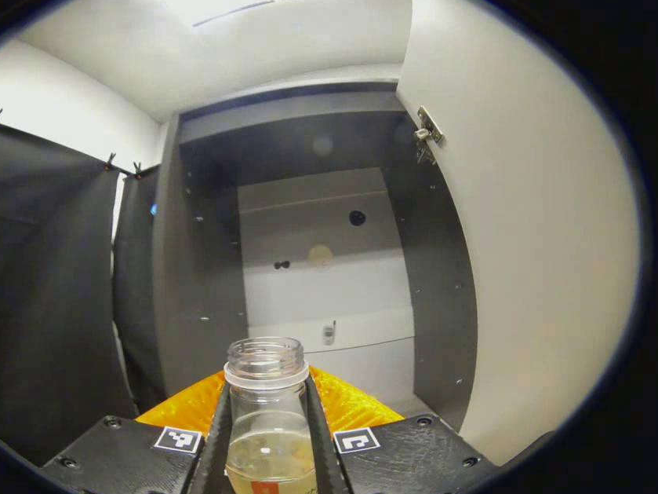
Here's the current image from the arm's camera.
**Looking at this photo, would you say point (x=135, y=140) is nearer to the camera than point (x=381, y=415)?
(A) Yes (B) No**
(B)

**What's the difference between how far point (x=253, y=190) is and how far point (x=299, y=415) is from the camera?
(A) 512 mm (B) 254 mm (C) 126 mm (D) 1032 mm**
(B)

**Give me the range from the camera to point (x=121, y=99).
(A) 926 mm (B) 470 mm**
(B)

